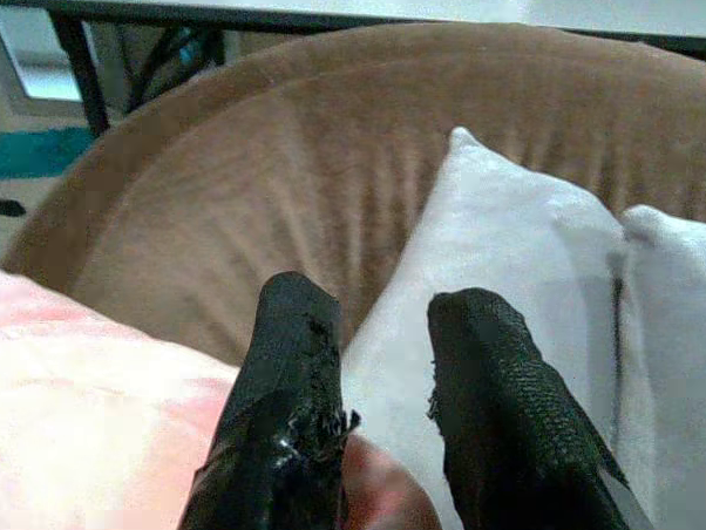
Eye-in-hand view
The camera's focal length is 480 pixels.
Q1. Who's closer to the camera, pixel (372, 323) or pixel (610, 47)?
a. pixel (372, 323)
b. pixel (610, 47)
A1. a

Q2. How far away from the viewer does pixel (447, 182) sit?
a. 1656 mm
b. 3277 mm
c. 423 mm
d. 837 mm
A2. c

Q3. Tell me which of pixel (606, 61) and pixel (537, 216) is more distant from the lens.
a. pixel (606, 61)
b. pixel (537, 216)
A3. a

